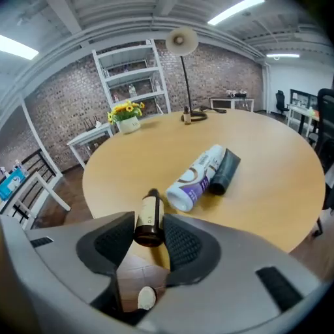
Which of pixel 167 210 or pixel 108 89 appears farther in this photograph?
pixel 108 89

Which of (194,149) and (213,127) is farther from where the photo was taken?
(213,127)

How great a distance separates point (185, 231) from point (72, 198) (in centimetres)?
200.1

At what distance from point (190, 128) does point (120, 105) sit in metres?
0.414

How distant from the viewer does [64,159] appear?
70.55 inches

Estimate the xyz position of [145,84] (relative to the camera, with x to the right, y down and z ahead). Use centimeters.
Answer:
(-41.0, -184.4, 175.9)

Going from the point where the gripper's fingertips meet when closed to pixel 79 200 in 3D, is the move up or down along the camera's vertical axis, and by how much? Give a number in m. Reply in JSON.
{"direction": "down", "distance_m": 0.497}

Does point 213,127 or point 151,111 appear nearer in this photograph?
point 213,127

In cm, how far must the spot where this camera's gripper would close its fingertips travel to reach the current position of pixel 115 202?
9.1

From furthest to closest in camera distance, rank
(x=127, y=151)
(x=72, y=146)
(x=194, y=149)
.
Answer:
1. (x=72, y=146)
2. (x=127, y=151)
3. (x=194, y=149)

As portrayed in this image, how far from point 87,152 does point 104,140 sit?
495mm

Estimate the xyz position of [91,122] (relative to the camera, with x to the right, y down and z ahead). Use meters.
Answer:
(-1.681, -1.012, 1.715)

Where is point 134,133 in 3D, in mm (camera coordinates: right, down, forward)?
(-180, -188, 508)

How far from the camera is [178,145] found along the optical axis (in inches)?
11.78

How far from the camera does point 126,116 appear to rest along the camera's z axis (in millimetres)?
499

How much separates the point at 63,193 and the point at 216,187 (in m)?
2.432

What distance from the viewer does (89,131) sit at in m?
1.370

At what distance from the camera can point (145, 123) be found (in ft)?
2.145

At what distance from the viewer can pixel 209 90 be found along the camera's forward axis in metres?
2.329

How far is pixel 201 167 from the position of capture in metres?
0.141

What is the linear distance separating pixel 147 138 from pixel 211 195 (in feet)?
1.087

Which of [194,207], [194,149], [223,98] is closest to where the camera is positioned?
[194,207]

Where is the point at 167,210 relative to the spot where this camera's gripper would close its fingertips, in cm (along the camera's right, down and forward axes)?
(2.7, 1.4, 3.3)

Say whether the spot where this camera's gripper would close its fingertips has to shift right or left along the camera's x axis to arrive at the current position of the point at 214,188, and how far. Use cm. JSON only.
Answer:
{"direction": "right", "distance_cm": 9.7}

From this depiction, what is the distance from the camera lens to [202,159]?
0.513 feet

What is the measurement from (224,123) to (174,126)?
23.3 centimetres

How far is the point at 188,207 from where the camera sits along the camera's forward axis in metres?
0.120
